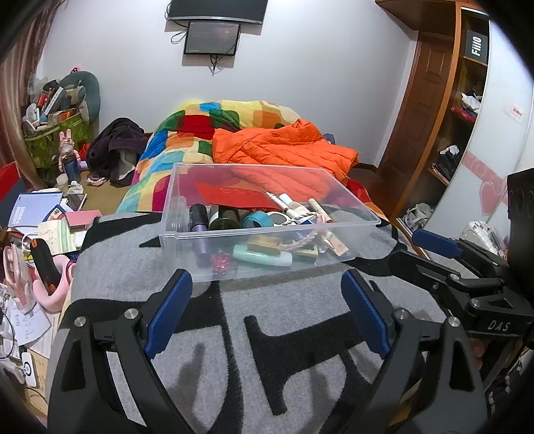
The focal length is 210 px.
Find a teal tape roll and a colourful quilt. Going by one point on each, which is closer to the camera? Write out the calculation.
Teal tape roll: pixel (258, 219), depth ≈ 25.9 cm
Colourful quilt: pixel (182, 139), depth ≈ 70.2 cm
Compare the depths: 25.9 < 70.2
Closer: teal tape roll
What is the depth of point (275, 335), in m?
0.17
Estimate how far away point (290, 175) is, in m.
0.34
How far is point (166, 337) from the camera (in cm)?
7.0
